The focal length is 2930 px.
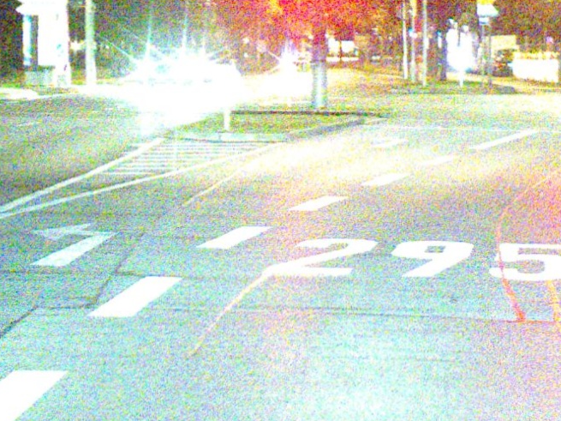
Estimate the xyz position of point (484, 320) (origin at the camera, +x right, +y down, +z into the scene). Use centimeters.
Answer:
(120, 64, 1738)

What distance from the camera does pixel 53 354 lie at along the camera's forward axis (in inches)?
581

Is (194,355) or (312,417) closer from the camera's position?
(312,417)

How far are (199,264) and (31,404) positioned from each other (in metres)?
8.12

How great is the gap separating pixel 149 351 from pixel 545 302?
4.34 meters

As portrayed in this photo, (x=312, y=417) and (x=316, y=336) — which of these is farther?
(x=316, y=336)

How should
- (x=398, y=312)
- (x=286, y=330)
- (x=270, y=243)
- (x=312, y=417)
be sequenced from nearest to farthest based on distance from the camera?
(x=312, y=417) → (x=286, y=330) → (x=398, y=312) → (x=270, y=243)

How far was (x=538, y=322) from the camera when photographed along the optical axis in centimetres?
1733

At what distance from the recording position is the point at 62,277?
64.0 feet

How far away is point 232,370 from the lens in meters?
14.2

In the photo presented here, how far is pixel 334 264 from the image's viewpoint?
21255 millimetres

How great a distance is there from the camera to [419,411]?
504 inches

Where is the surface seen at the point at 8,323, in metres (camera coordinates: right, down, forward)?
(-1.51, 0.62, 16.29)

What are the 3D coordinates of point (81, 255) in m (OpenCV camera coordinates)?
(-1.44, 0.33, 21.33)

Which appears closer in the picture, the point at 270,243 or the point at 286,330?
the point at 286,330

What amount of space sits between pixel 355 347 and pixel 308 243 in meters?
8.19

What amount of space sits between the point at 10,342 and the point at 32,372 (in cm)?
138

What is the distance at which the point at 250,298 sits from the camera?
18.5 m

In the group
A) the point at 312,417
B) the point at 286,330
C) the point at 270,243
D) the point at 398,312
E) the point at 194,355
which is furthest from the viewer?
the point at 270,243

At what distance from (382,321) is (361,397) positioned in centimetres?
377

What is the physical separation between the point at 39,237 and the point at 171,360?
866cm

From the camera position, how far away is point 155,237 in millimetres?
23650

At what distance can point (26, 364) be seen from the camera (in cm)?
1439
